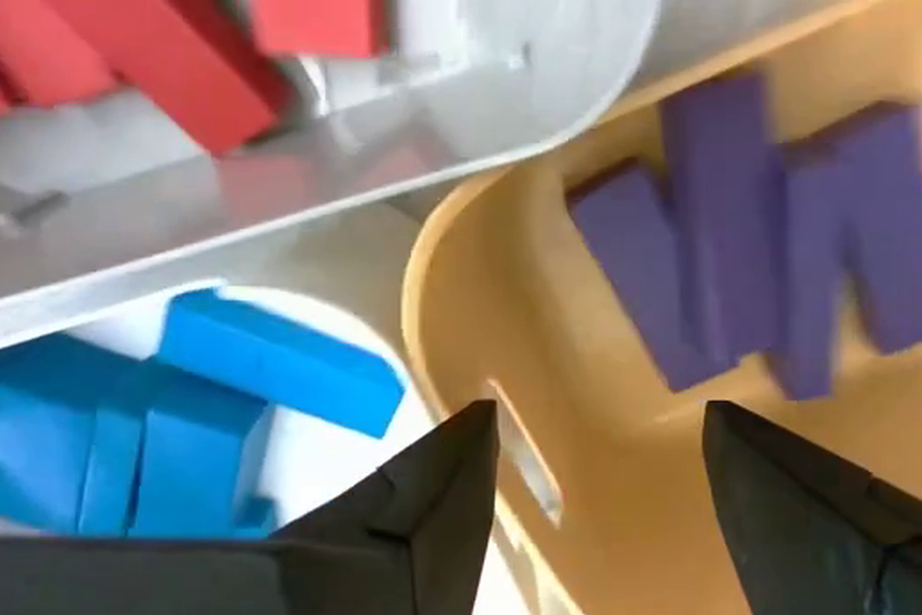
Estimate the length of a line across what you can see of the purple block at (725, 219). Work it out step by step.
Physical size ≈ 2.8 cm
Edges: (683, 226), (778, 212)
Size in pixels = √((778 - 683)² + (226 - 212)²) = 96 px
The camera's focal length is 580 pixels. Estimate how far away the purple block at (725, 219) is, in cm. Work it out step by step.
Depth = focal length · physical size / size in pixels = 580 · 2.8 / 96 = 16.9 cm
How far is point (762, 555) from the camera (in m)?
0.081
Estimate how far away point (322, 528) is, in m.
0.061
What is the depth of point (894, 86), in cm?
16.3
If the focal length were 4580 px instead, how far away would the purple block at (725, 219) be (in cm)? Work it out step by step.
Depth = focal length · physical size / size in pixels = 4580 · 2.8 / 96 = 133.6 cm
